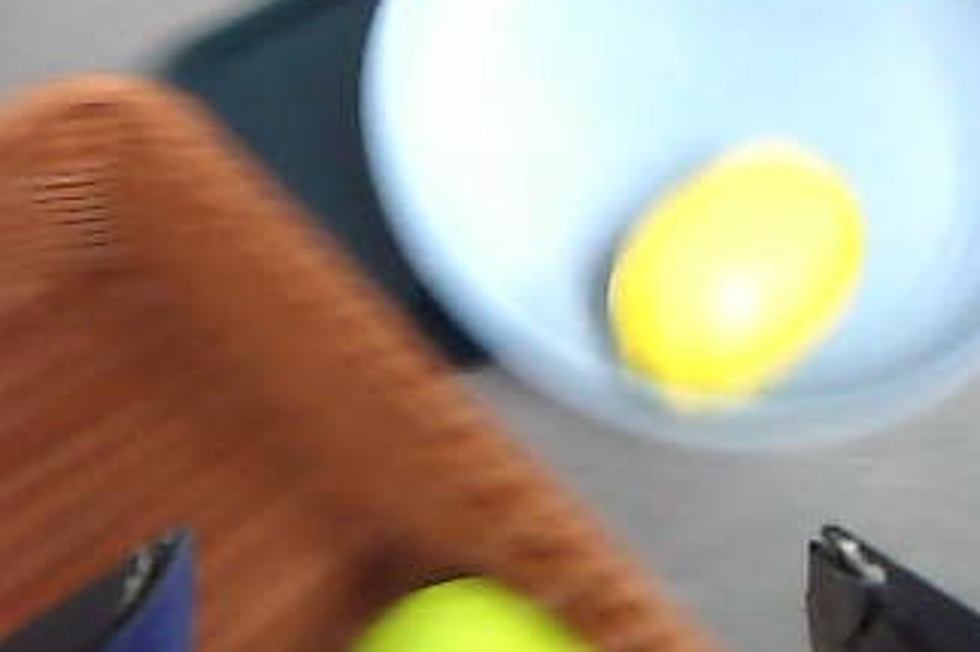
The lemon near (735, 274) — how wide is it in reality? Use centimetres. Digits only.

9.0

How far is the brown wicker basket from where the picture was taken? Use centimetres. Digits only.

44.4

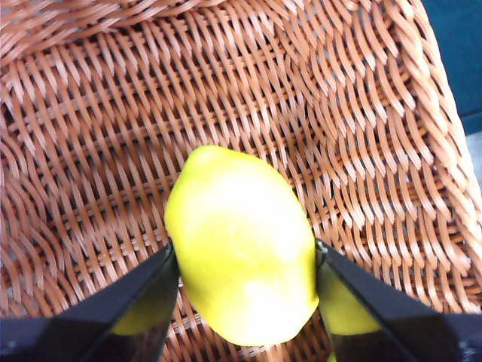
How far is the lemon near (238, 228) from where the picture was taken? Use centimetres. Digits only.

11.1

